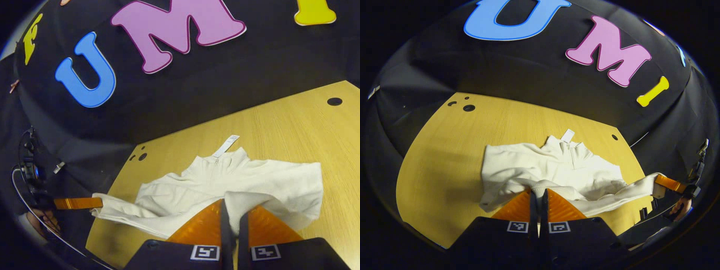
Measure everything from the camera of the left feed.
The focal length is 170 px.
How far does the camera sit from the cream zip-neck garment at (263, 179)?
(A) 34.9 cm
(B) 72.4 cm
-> (A) 34.9 cm
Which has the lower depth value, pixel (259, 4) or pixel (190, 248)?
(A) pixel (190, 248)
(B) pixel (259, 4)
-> (A) pixel (190, 248)
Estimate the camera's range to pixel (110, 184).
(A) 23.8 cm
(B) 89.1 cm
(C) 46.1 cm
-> (B) 89.1 cm
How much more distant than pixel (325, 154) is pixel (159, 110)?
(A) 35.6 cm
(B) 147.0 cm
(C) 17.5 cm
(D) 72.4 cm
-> (A) 35.6 cm
